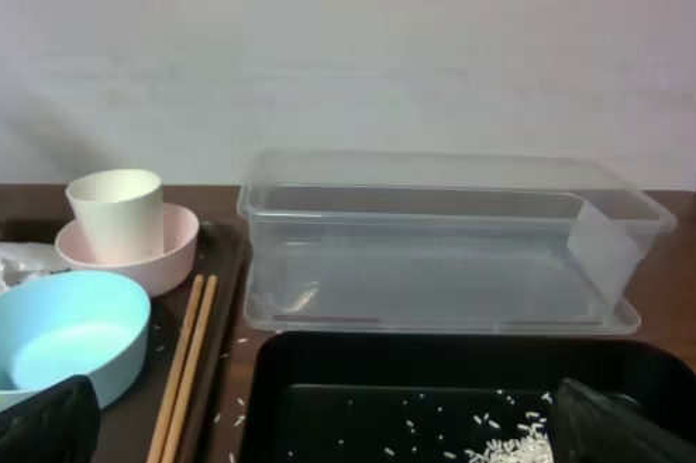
Query: If a curtain were drawn across the photo starting from the left edge, would the pink bowl located at (159, 273) be hidden before the centre is?
Result: yes
Query: Because of the pink bowl located at (159, 273), which side of the frame is the safe lane, left or right?
Result: right
